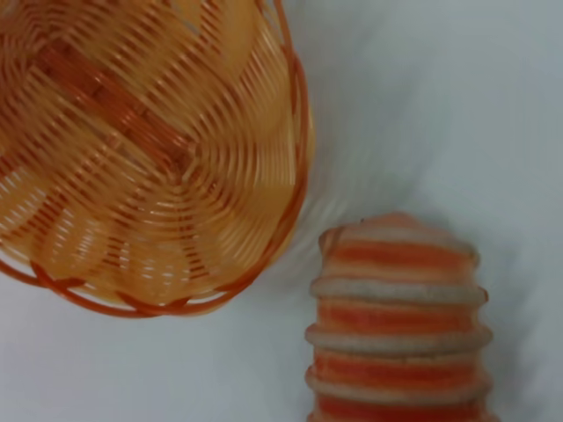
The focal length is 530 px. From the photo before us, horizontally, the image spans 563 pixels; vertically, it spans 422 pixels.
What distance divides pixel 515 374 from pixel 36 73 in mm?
218

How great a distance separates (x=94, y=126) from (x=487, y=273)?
0.162 meters

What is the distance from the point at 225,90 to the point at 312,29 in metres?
0.044

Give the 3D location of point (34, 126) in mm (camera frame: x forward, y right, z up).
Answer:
(213, -100, 34)

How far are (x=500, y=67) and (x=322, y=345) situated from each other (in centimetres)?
12.4

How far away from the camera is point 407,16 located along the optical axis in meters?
0.210

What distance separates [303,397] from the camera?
20.2cm

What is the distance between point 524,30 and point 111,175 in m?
0.168

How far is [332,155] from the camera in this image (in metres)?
0.209

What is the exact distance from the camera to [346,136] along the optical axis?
8.23 inches

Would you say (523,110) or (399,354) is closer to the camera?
(399,354)

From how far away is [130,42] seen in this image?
0.710 feet

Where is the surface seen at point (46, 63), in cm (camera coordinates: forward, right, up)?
(21.8, -9.8, 6.0)

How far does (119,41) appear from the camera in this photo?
0.709ft

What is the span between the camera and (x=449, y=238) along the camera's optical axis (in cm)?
18.2

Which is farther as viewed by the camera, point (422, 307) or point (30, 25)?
point (30, 25)

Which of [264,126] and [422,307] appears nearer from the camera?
[422,307]

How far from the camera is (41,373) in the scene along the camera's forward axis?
21.7 centimetres

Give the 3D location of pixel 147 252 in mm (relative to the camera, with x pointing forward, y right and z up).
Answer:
(199, -52, -15)

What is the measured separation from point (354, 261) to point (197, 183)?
0.227ft

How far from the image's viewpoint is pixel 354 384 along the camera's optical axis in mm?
164
